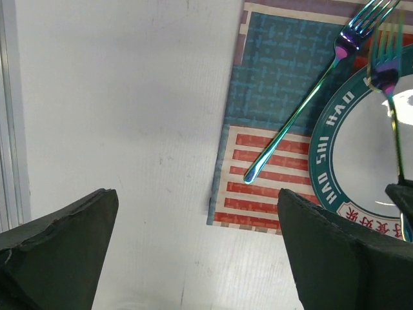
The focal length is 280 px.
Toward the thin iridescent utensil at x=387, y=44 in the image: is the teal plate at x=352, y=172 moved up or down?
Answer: up
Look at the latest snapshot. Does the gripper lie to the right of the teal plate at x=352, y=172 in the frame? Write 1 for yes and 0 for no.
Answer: 0
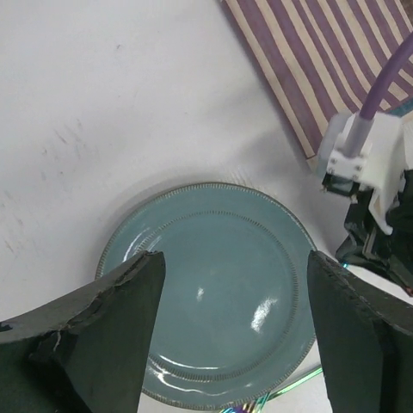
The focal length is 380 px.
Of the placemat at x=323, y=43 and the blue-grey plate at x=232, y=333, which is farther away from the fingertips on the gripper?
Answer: placemat
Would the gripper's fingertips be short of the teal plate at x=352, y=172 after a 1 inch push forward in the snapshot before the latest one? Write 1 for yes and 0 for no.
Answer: 1
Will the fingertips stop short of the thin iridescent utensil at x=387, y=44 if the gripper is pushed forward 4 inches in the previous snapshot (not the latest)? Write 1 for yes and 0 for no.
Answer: 1
